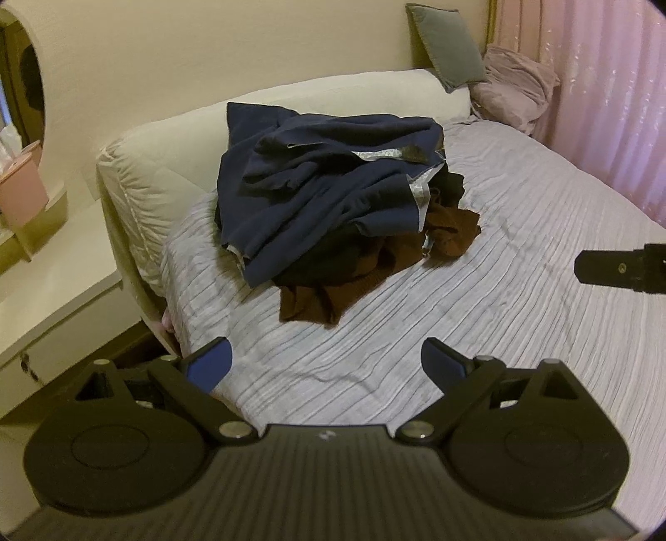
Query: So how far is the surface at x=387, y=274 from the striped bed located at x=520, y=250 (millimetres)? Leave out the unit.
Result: 392
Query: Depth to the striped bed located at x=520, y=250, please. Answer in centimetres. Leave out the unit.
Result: 63.4
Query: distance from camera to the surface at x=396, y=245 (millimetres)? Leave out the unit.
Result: 506
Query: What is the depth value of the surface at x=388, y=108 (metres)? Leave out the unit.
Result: 0.912
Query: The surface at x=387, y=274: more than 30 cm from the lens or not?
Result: yes
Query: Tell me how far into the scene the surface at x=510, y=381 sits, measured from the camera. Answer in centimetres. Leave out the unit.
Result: 8.0
